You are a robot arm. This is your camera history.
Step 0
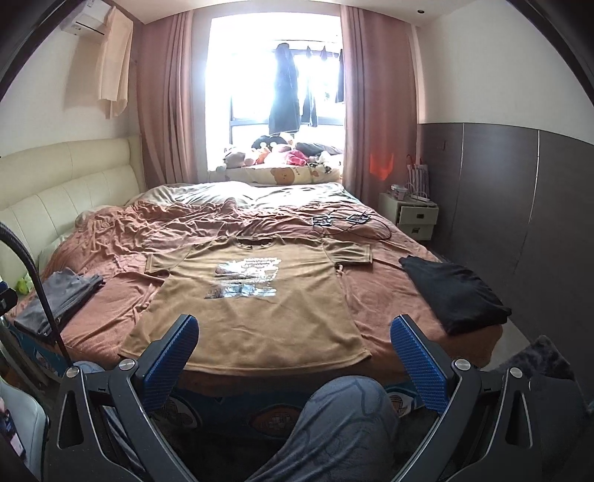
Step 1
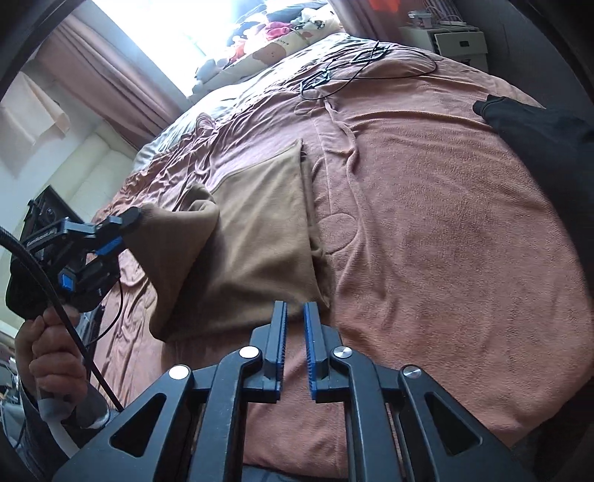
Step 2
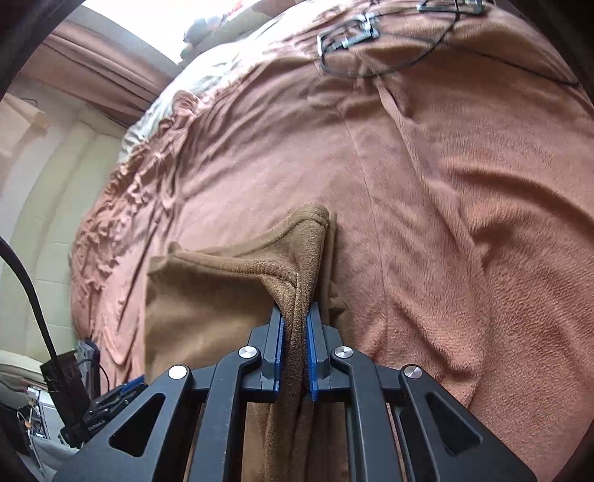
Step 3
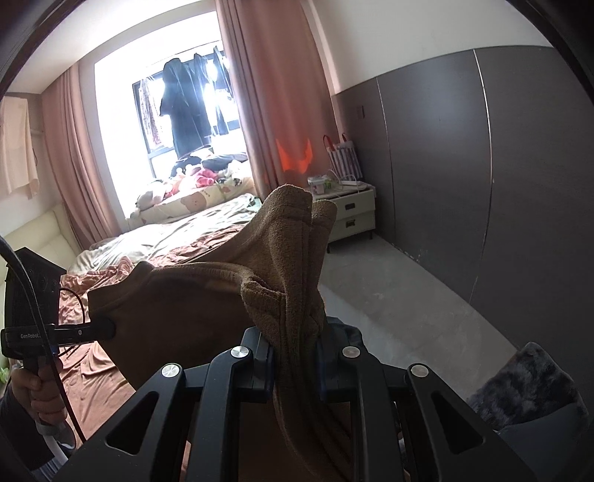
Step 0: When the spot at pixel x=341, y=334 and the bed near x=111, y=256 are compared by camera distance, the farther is the bed near x=111, y=256.
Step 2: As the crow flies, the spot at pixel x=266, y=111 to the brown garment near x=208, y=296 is 24 cm.
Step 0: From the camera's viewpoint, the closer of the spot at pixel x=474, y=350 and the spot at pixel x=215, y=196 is the spot at pixel x=474, y=350.
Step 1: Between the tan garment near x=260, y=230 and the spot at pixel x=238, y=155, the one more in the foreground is the tan garment near x=260, y=230.
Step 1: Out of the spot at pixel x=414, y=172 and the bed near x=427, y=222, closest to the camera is the bed near x=427, y=222.
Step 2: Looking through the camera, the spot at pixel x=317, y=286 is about 12 cm away.
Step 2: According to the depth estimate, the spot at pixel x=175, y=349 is 18 cm from the camera.
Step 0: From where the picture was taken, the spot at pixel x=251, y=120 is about 259 cm away.
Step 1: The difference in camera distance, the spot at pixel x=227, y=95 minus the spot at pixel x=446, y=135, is 78 cm.
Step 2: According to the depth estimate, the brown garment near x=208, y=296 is 17 cm from the camera.
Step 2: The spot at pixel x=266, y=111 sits 27 cm from the camera.
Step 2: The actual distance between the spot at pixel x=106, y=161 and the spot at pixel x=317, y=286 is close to 184 cm.
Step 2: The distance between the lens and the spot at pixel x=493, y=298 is 8 cm.
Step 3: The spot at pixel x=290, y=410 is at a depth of 9 cm.
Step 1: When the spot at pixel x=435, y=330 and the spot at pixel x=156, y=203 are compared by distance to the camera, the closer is the spot at pixel x=435, y=330.
